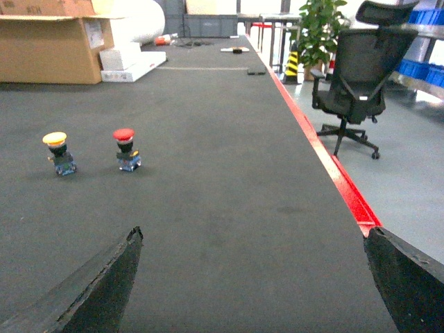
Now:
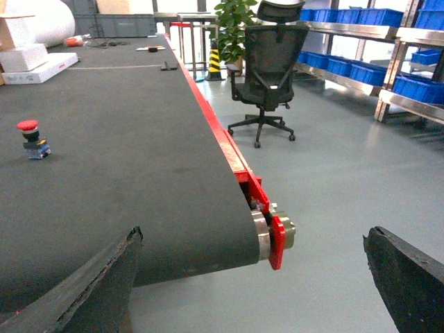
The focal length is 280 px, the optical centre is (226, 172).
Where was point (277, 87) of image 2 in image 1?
[367, 98]
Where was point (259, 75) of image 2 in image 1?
[347, 83]
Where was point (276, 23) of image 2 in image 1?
[377, 27]
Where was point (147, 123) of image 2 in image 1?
[240, 137]
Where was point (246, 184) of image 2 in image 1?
hidden
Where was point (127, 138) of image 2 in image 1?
[220, 155]
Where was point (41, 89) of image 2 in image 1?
[133, 89]
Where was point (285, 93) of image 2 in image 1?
[375, 105]
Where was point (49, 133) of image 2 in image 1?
[139, 140]
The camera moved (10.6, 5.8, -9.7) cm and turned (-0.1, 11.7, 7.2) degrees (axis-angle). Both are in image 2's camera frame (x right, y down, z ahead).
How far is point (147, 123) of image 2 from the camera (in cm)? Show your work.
Match in image 1: (240, 137)
Lens distortion: small
Without the rotation = (240, 137) rotated by (0.1, -11.7, -7.2) degrees = (178, 138)
Parallax in x = 178 − 147 = 31 px
Pixels from centre = 178 − 226 = -48 px
Depth = (focal length × move right − pixels from centre × move ahead) / parallax = (280 × 10.6 − (-48) × (-9.7)) / 31 = (2968 − 465.6) / 31 = 2502.4 / 31 = 80.7 cm
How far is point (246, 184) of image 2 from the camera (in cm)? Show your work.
Match in image 1: hidden, so can't triangulate
Depth ≈ 57.0 cm
